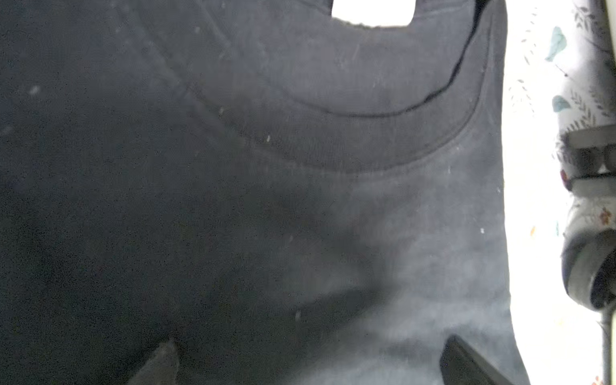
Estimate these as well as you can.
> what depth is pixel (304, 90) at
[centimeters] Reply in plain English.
Pixel (304, 90) lies at roughly 9.8 centimeters from the camera.
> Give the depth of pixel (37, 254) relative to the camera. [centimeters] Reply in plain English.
Pixel (37, 254) has a depth from the camera of 7.3 centimeters.
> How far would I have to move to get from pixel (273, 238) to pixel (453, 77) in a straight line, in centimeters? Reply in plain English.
From pixel (273, 238) to pixel (453, 77) it is 11.0 centimeters.
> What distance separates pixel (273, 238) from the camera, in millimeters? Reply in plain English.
The range from the camera to pixel (273, 238) is 96 millimeters.
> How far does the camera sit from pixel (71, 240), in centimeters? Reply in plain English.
From where the picture was taken, pixel (71, 240) is about 7.5 centimeters away.
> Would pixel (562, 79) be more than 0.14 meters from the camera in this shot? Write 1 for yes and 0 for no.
1
